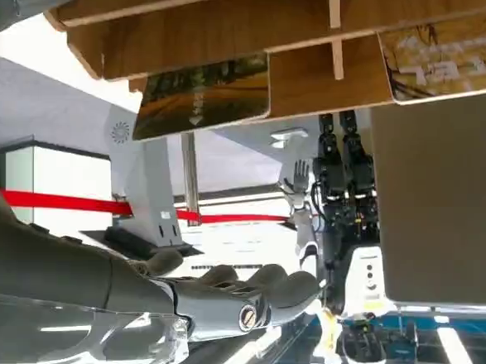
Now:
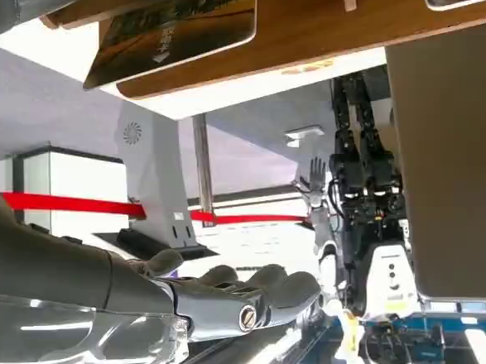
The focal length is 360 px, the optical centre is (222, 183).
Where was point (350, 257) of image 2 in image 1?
[330, 257]
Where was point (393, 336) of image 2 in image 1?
[369, 334]
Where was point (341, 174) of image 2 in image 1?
[324, 177]
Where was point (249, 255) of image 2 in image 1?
[232, 254]
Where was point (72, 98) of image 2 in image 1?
[60, 94]
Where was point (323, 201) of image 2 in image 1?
[306, 203]
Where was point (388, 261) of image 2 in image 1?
[367, 262]
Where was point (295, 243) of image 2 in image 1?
[277, 243]
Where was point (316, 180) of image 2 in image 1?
[300, 182]
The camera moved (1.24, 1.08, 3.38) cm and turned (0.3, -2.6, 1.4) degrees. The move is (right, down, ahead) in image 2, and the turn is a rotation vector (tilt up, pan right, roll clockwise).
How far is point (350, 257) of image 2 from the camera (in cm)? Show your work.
Same point in image 1: (330, 257)
Lens distortion: small
Corrected for the turn = (330, 257) rotated by (-0.3, 2.6, -1.4) degrees = (350, 257)
Shift in x = 350 − 350 = 0 px, too small to triangulate
Depth ≈ 194.4 cm
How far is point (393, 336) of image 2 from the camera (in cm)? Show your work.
Same point in image 1: (369, 334)
Lens distortion: small
Corrected for the turn = (369, 334) rotated by (-0.3, 2.6, -1.4) degrees = (393, 335)
Shift in y = 335 − 336 = -1 px, too small to triangulate
Depth ≈ 195.1 cm
